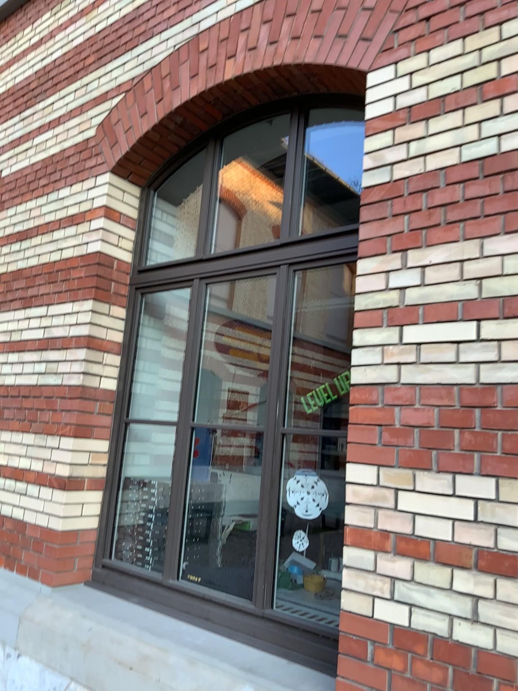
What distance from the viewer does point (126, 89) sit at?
348 cm

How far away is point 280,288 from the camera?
2.65 m

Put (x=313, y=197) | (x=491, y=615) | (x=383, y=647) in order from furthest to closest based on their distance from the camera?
(x=313, y=197) → (x=383, y=647) → (x=491, y=615)

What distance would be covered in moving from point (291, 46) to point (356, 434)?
5.96 feet

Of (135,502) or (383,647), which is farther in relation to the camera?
(135,502)

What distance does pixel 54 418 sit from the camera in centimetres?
329

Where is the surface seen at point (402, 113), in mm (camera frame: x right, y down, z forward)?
(550, -857, 2188)

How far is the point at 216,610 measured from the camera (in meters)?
2.57

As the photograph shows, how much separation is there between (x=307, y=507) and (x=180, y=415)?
2.75ft

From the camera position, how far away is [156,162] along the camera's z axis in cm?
343

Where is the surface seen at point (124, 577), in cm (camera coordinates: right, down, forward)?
(-70, 125, 299)

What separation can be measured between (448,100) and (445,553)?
5.11ft

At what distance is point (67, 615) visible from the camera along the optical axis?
2766mm

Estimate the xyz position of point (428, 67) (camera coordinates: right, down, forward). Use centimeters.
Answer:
(64, -101, 215)

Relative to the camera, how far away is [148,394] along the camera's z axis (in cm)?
355

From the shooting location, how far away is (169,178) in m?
3.57

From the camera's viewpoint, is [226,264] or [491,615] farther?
[226,264]

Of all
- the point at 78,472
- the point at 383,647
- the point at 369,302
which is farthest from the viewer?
the point at 78,472

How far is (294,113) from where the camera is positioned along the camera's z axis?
3.05 metres

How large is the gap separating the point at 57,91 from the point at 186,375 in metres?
2.40

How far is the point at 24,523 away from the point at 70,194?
2004 mm

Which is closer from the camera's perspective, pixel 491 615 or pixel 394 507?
pixel 491 615

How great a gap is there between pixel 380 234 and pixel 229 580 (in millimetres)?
1799
